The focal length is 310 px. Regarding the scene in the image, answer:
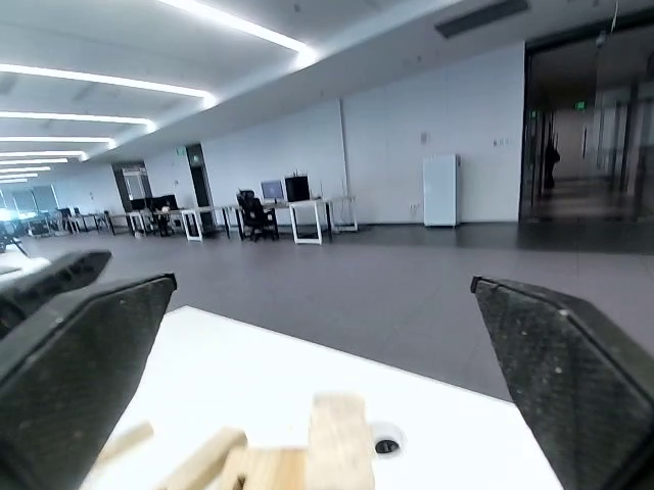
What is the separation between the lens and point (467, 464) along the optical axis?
0.32m

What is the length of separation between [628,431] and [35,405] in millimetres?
96

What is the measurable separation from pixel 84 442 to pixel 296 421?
0.39 m

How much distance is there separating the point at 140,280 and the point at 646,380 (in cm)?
10.7

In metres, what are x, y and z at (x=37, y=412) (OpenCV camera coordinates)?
(-0.047, 0.025, 0.050)

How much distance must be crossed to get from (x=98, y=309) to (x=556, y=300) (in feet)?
0.32

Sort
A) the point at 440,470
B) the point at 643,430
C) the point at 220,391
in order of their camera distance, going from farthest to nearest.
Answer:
the point at 220,391
the point at 440,470
the point at 643,430

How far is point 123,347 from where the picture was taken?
0.07 metres

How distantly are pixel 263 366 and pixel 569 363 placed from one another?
20.65 inches

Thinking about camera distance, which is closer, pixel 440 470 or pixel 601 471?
pixel 601 471

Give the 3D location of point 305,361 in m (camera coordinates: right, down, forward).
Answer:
(-0.035, 0.169, 0.533)

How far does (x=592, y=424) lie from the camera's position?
5.5cm

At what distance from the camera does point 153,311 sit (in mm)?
87

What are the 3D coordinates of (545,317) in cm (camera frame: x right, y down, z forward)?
(4.7, 1.2, 6.7)

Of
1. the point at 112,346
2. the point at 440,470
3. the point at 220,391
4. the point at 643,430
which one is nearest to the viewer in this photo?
the point at 643,430

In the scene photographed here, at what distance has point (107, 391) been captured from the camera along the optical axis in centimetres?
6.7

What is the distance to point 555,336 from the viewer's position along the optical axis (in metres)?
0.06

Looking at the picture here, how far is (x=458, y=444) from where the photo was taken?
1.137 feet

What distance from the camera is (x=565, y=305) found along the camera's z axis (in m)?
0.06

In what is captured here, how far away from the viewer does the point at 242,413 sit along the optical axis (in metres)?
0.43

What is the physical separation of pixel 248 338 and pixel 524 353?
2.022 ft

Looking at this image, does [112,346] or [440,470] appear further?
[440,470]

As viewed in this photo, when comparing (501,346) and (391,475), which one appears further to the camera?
(391,475)
